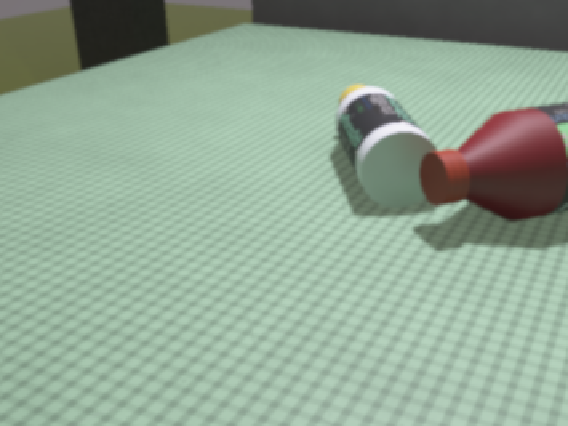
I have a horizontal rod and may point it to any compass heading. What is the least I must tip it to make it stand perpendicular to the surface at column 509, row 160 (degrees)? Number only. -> 28
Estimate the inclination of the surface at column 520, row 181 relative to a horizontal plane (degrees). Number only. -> 86
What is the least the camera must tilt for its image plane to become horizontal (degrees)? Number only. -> 65
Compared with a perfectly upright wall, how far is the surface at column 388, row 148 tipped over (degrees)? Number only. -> 0
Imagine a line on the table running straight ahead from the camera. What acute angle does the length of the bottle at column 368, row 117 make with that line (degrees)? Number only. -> 4
